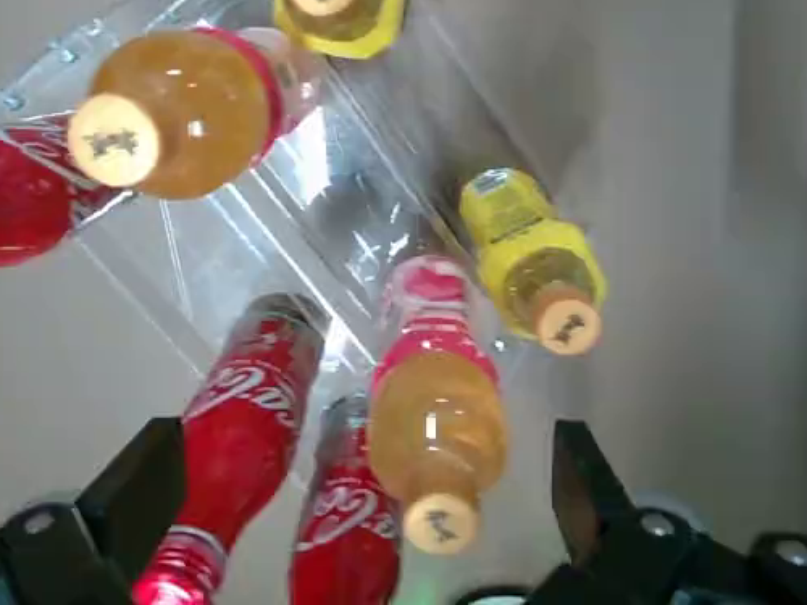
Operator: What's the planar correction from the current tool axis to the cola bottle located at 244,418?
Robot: Left by 5.9 centimetres; down by 3.9 centimetres.
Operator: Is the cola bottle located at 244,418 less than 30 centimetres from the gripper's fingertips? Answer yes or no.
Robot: Yes.
